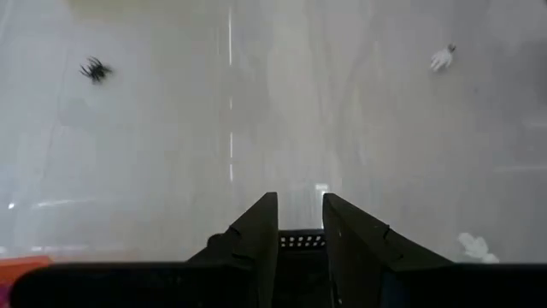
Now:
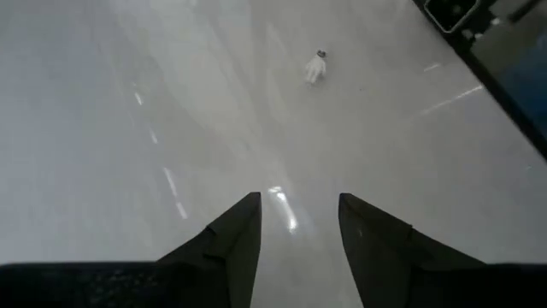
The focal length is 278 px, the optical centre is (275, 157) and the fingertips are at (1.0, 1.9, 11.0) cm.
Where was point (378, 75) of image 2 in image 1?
[497, 81]
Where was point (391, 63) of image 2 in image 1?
[515, 75]
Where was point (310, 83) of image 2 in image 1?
[431, 70]
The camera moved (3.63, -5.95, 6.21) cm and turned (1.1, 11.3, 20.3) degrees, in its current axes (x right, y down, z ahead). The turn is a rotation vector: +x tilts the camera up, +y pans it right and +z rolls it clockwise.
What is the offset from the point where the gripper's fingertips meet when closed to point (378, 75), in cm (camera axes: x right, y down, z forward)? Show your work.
Same point in image 1: (497, 81)
Lens distortion: small
Corrected for the turn = (497, 81) rotated by (-1.1, -11.3, -20.3) degrees = (386, 40)
Disparity in y = 40 − 75 = -35 px
Pixels from centre = 40 − 157 = -117 px
Depth = (focal length × move down − pixels from centre × move ahead) ÷ disparity = (278 × (-5.95) − (-117) × 6.21) ÷ (-35) = (-1654.1 − (-726.57)) ÷ (-35) = -927.53 ÷ (-35) = 26.5 cm
Right of the camera = (x − centre x) × depth ÷ focal length = (378 − 275) × 26.5 ÷ 278 = 9.8 cm
Down from the camera = (y − centre y) × depth ÷ focal length = (75 − 157) × 26.5 ÷ 278 = -7.8 cm
From the fingertips = (right, down, depth) − fingertips = (9.8, -7.8, 26.5) − (1.0, 1.9, 11.0) = (8.8, -9.7, 15.5) cm
Between the fingers? no
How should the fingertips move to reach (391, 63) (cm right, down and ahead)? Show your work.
Same point in image 1: (515, 75)
Lens distortion: small
Corrected for the turn = (515, 75) rotated by (-1.1, -11.3, -20.3) degrees = (397, 31)
Disparity in y = 31 − 63 = -32 px
Pixels from centre = 31 − 157 = -126 px
Depth = (focal length × move down − pixels from centre × move ahead) ÷ disparity = (278 × (-5.95) − (-126) × 6.21) ÷ (-32) = (-1654.1 − (-782.46)) ÷ (-32) = -871.64 ÷ (-32) = 27.2 cm
Right of the camera = (x − centre x) × depth ÷ focal length = (391 − 275) × 27.2 ÷ 278 = 11.3 cm
Down from the camera = (y − centre y) × depth ÷ focal length = (63 − 157) × 27.2 ÷ 278 = -9.2 cm
From the fingertips = (right, down, depth) − fingertips = (11.3, -9.2, 27.2) − (1.0, 1.9, 11.0) = (10.3, -11.1, 16.2) cm
Between the fingers? no
